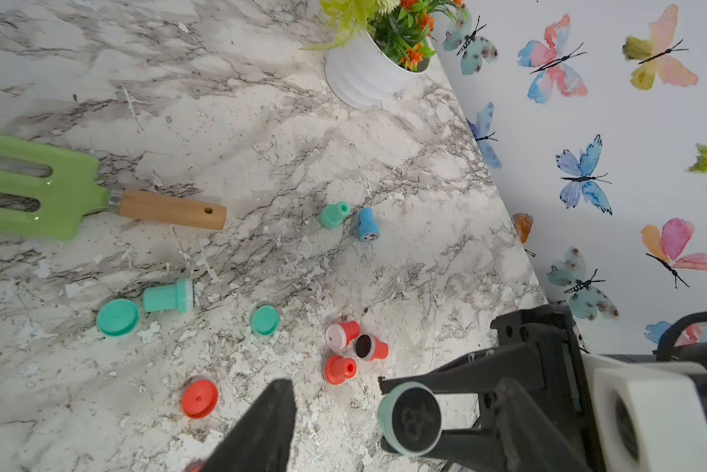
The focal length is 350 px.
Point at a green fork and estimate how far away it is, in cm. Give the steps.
Pixel: (67, 193)
Opposite edges: (55, 238), (68, 149)
Size in pixels = √((68 - 55)² + (238 - 149)²) = 90 px
True size ≈ 6.8 cm
Distance = focal length × true size / size in pixels = 350 × 6.8 / 90 = 26.4 cm
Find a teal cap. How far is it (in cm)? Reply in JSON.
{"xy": [119, 317], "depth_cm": 27.1}
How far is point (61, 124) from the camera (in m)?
0.29
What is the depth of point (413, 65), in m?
0.47
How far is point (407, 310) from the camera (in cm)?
46.7
